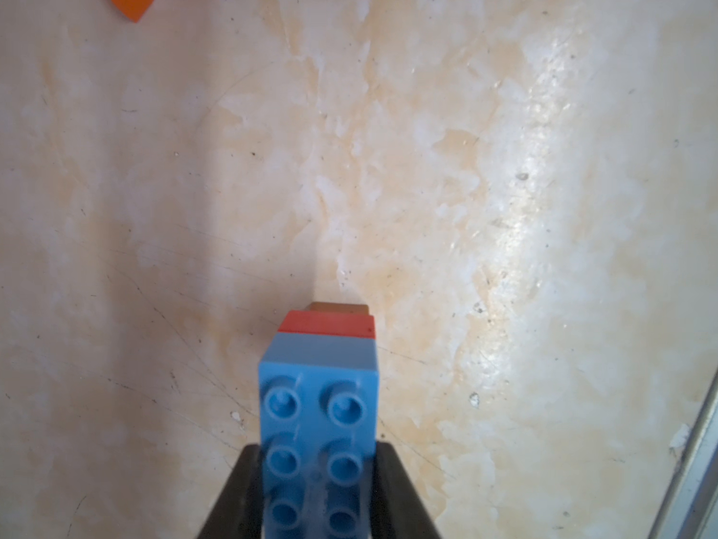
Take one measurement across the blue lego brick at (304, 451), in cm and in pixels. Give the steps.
True span: about 2.9 cm
Opposite edges: (265, 451), (374, 451)
Apparent span = 374 - 265 = 109 px
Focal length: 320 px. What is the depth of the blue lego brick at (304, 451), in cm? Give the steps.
Distance from the camera = focal length * true span / apparent span = 320 * 2.9 / 109 = 8.5 cm
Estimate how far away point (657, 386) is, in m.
0.164
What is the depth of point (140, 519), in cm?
23.9
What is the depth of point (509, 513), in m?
0.193
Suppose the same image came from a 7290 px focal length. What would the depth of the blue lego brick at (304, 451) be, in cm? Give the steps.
Distance from the camera = focal length * true span / apparent span = 7290 * 2.9 / 109 = 194.0 cm
